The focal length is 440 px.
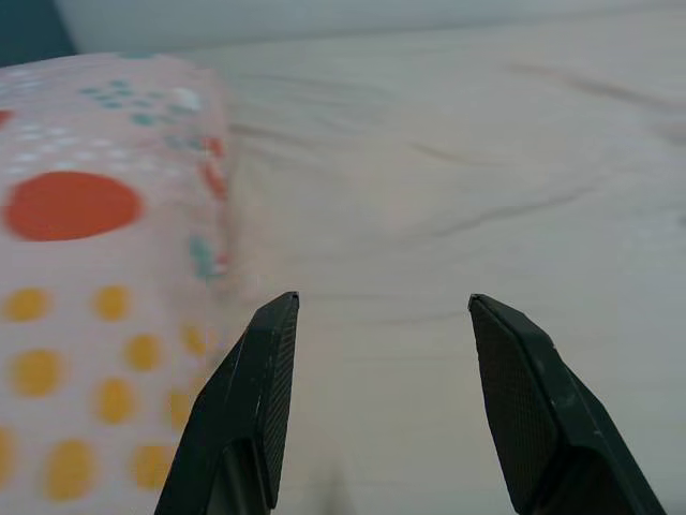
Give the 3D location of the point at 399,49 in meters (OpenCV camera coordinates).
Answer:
(0.117, -0.392, 0.834)

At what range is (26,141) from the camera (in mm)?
238

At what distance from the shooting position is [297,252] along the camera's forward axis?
398mm

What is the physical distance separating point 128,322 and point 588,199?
42.8cm

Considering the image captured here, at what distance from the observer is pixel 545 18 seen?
2.941ft

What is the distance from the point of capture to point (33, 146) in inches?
9.25

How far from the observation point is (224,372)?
0.076m

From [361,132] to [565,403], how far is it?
540 millimetres

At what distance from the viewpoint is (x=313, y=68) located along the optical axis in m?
0.805

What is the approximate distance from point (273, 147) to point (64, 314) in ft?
1.404

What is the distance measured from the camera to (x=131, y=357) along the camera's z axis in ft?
0.546

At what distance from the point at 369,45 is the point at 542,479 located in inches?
35.99

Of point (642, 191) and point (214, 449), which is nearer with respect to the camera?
point (214, 449)

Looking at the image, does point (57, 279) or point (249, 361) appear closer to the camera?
point (249, 361)

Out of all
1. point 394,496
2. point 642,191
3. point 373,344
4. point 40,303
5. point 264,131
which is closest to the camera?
point 40,303

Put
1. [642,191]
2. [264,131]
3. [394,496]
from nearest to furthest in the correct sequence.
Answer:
[394,496]
[642,191]
[264,131]

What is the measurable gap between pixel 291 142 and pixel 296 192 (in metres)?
0.124

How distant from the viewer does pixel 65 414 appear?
0.147 metres

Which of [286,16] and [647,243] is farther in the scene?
[286,16]

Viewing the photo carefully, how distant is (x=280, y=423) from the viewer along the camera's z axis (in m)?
0.082

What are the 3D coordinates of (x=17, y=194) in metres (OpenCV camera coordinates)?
(-0.151, -0.027, 0.202)

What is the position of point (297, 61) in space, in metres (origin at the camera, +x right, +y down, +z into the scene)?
(-0.081, -0.366, 0.830)

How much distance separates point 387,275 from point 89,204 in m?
0.231
